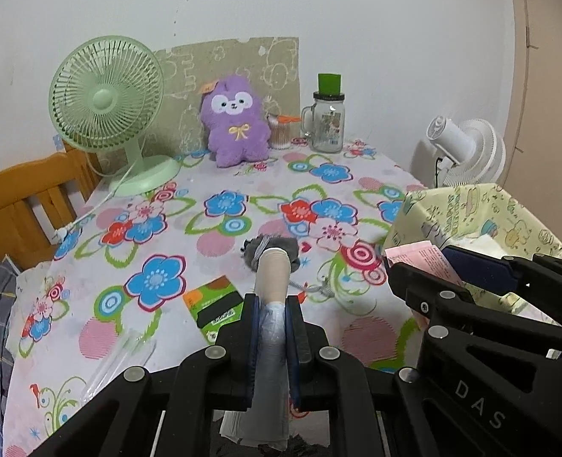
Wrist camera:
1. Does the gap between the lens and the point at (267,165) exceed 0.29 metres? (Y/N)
Y
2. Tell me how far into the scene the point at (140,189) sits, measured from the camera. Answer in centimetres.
About 47.4 centimetres.
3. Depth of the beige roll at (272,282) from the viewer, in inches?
Looks like 4.8 inches.
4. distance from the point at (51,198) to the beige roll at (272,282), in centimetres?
I get 77.0 centimetres.
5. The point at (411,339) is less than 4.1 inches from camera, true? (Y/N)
N
